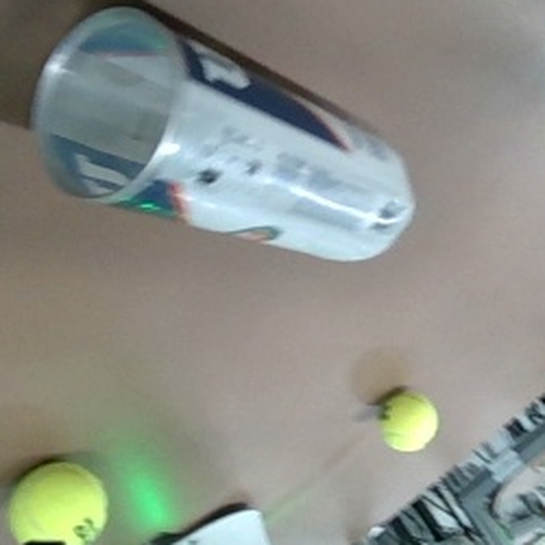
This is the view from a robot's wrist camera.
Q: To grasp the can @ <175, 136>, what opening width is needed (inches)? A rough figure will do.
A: I'd say 3 inches.
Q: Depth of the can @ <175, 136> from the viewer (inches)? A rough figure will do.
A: I'd estimate 12 inches.
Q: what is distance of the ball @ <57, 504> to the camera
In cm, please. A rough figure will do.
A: I'd say 58 centimeters.
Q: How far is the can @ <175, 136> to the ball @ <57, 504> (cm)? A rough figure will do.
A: Just about 37 centimeters.
